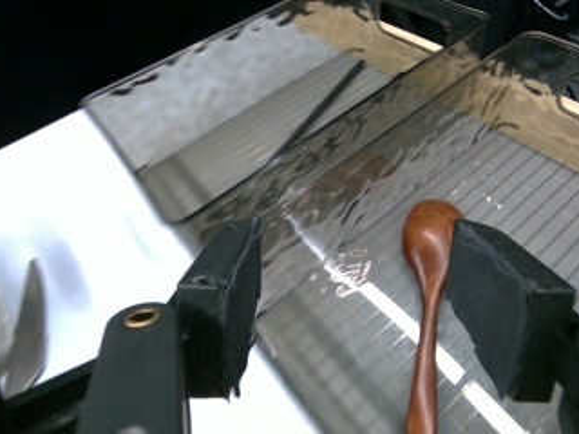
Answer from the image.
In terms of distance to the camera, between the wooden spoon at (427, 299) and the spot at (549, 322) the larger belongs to the wooden spoon at (427, 299).
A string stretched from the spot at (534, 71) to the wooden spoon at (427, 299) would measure 17.9 cm.
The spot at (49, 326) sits 27.6 cm from the camera.
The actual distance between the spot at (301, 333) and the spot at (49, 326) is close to 17.4 cm.
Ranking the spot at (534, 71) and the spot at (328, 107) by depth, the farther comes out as the spot at (328, 107).
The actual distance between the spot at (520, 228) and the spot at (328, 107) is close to 19.1 cm.
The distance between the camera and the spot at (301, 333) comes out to 23.5 cm.
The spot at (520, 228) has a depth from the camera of 24.6 cm.
